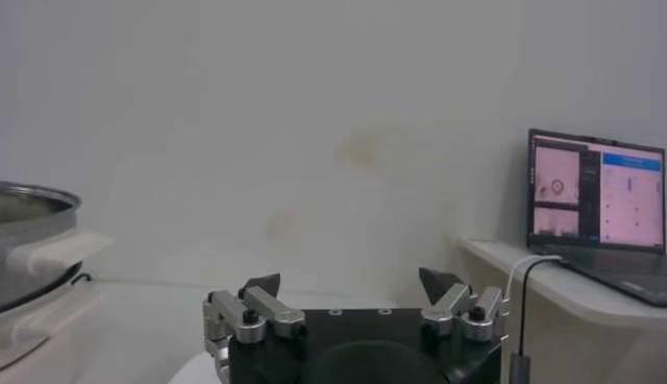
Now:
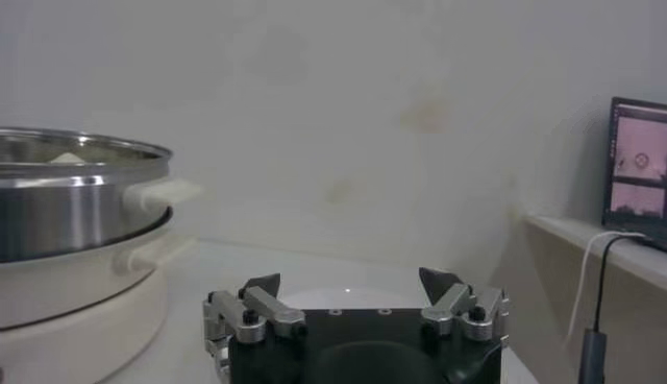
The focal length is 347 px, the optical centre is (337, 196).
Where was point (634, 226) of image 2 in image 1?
[554, 248]
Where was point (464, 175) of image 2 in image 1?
[400, 204]
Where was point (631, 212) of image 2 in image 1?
[551, 234]
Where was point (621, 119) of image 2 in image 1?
[538, 149]
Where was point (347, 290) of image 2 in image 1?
hidden
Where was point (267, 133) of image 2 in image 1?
[201, 167]
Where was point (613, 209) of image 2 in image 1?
[536, 232]
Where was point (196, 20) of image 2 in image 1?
[121, 53]
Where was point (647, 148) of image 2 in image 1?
[561, 175]
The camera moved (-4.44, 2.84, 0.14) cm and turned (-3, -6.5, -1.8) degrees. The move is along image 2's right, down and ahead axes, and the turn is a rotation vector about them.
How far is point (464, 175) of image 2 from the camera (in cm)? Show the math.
Match in image 1: (400, 204)
Lens distortion: small
Corrected for the turn = (400, 204) rotated by (3, 6.5, 1.8) degrees = (442, 188)
Disparity in x = 442 - 464 = -22 px
Pixels from centre = 442 - 337 = 105 px
Depth = (focal length * move right - pixels from centre * move ahead) / disparity = (347 * (-4.44) - 105 * 0.14) / (-22) = (-1540.68 - 14.7) / (-22) = -1555.38 / (-22) = 70.7 cm
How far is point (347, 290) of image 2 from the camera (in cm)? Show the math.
Match in image 1: hidden, so can't triangulate
Depth ~ 56.1 cm
